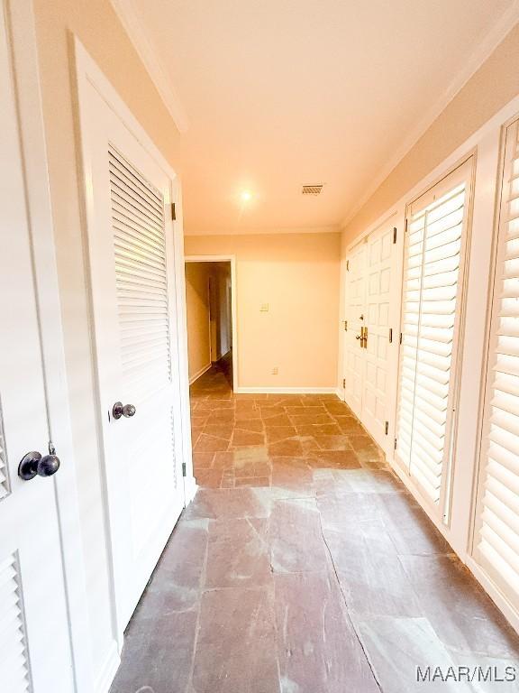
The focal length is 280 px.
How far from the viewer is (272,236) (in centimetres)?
397

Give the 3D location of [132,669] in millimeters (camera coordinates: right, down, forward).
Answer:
(-462, 1166, 997)

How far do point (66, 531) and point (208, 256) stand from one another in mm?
3753

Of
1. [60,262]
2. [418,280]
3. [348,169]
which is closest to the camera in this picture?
[60,262]

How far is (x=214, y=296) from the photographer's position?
21.9ft

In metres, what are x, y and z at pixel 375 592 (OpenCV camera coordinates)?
(0.53, 1.13, 1.26)

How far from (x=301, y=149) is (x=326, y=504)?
8.26 feet

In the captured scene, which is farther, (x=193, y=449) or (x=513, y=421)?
(x=193, y=449)

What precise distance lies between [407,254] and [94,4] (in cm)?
197

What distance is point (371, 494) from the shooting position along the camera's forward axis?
1.93m

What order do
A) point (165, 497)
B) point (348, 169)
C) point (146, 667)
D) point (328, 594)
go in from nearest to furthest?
point (146, 667), point (328, 594), point (165, 497), point (348, 169)

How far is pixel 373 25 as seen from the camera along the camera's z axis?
45.6 inches

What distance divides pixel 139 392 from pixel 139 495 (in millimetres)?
468

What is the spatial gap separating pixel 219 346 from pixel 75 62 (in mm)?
6364

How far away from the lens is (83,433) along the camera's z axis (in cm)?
85

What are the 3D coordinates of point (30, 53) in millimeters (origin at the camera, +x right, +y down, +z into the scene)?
(-518, -661, 623)

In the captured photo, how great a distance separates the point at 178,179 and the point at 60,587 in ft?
6.29

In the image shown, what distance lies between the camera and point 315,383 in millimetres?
4203

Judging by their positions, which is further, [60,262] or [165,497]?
[165,497]

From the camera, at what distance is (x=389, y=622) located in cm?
114

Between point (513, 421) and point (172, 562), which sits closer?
point (513, 421)

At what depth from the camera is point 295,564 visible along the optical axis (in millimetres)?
1403

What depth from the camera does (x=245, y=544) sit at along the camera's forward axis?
1524mm
